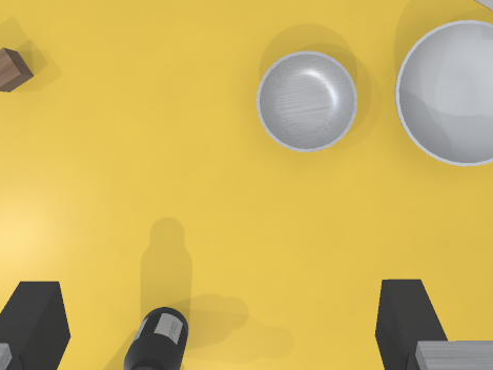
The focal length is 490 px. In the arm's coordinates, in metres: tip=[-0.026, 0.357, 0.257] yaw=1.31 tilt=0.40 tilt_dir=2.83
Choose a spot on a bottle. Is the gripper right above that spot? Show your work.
Bottle: pixel (156, 354)
Going straight down, the gripper lands at: (237, 173)
Offset right in the picture ≈ -0.066 m
Offset up in the picture ≈ -0.138 m
Picture right, in the arm's axes = (cos(yaw), sin(yaw)) = (cos(1.31), sin(1.31)) = (0.258, 0.966)
Picture up, in the arm's axes = (-sin(yaw), cos(yaw)) = (-0.966, 0.258)
Move = offset right × picture right + offset up × picture up = -0.066 × (0.258, 0.966) + (-0.138) × (-0.966, 0.258) = (0.116, -0.099) m
Goal = tip + move = (-0.026, 0.357) + (0.116, -0.099) = (0.090, 0.258) m
Length of the move = √(0.116² + (-0.099)²) = 0.153 m
Lined up (within 0.02 m)? 0.153 ≥ 0.02, so no
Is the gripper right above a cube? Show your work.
Cube: pixel (5, 70)
Going straight down, the gripper lands at: (237, 173)
Offset right in the picture ≈ -0.208 m
Offset up in the picture ≈ 0.097 m
Picture right, in the arm's axes = (cos(yaw), sin(yaw)) = (cos(1.31), sin(1.31)) = (0.258, 0.966)
Picture up, in the arm's axes = (-sin(yaw), cos(yaw)) = (-0.966, 0.258)
Move = offset right × picture right + offset up × picture up = -0.208 × (0.258, 0.966) + 0.097 × (-0.966, 0.258) = (-0.147, -0.176) m
Goal = tip + move = (-0.026, 0.357) + (-0.147, -0.176) = (-0.173, 0.181) m
Length of the move = √((-0.147)² + (-0.176)²) = 0.229 m
Lined up (within 0.02 m)? 0.229 ≥ 0.02, so no
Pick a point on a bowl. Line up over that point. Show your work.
Bowl: pixel (306, 101)
Going straight down, the gripper lands at: (237, 173)
Offset right in the picture ≈ 0.066 m
Offset up in the picture ≈ 0.069 m
Picture right, in the arm's axes = (cos(yaw), sin(yaw)) = (cos(1.31), sin(1.31)) = (0.258, 0.966)
Picture up, in the arm's axes = (-sin(yaw), cos(yaw)) = (-0.966, 0.258)
Move = offset right × picture right + offset up × picture up = 0.066 × (0.258, 0.966) + 0.069 × (-0.966, 0.258) = (-0.050, 0.082) m
Goal = tip + move = (-0.026, 0.357) + (-0.050, 0.082) = (-0.076, 0.439) m
Length of the move = √((-0.050)² + 0.082²) = 0.096 m
Lined up already (within 0.02 m)? 0.096 ≥ 0.02, so no
